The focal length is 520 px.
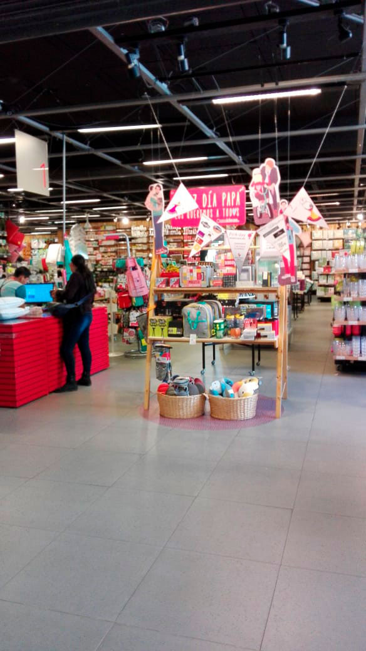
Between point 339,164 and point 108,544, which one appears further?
point 339,164

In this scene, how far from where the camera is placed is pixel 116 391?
592 cm

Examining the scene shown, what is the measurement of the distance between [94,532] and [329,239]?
76.7 ft

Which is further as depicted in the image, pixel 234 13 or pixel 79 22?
pixel 234 13

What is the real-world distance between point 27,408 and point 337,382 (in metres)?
3.65

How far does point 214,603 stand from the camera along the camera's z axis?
2.13 m

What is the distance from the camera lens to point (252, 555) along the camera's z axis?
8.21 ft

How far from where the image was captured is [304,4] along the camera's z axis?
5.55 m

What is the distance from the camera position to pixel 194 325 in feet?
16.1

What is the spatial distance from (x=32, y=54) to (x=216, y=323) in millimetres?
5183

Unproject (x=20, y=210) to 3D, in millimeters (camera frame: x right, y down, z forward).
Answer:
(-5956, -4228, 18984)

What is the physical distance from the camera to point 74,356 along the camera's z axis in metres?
6.18

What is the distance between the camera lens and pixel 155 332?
16.9 ft

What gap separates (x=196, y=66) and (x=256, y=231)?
4.32 metres

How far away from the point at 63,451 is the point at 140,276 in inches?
159

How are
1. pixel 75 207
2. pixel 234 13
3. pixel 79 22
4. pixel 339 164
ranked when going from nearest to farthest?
1. pixel 79 22
2. pixel 234 13
3. pixel 339 164
4. pixel 75 207

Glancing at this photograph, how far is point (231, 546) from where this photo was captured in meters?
2.58

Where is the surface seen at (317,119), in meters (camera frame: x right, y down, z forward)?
(2.51, -3.85, 9.65)

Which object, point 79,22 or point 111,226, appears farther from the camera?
point 111,226

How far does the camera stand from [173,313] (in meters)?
5.18

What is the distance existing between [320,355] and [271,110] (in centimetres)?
504

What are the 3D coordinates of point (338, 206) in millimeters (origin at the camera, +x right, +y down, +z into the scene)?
(6069, -4653, 20125)

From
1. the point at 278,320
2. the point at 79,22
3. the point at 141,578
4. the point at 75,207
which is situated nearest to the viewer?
the point at 141,578
